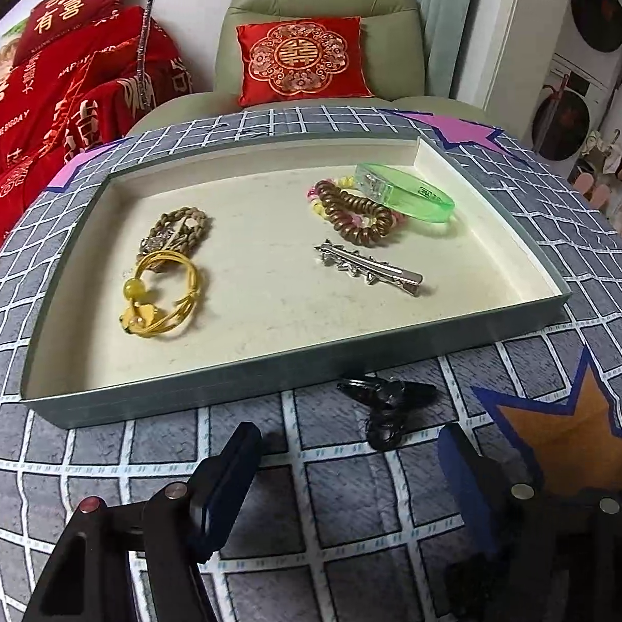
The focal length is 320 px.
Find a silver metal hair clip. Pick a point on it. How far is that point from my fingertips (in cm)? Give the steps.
Where the fingertips would meet: at (348, 427), depth: about 13.1 cm
Silver metal hair clip: at (378, 271), depth: about 17.6 cm
Ahead = object depth - fingertip depth = 17.6 - 13.1 = 4.5 cm
Right of the fingertips: about 1.7 cm
Down from the fingertips: about -7.6 cm
Straight-line distance = sqrt(ahead^2 + right^2 + down^2) = sqrt(4.5^2 + 1.7^2 + (-7.6)^2) = 9.0 cm
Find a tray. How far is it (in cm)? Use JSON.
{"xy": [274, 320], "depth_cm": 15.7}
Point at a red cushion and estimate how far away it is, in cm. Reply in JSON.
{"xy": [312, 71], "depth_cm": 68.9}
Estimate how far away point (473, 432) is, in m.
0.138
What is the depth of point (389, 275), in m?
0.174
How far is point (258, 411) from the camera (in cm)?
13.3
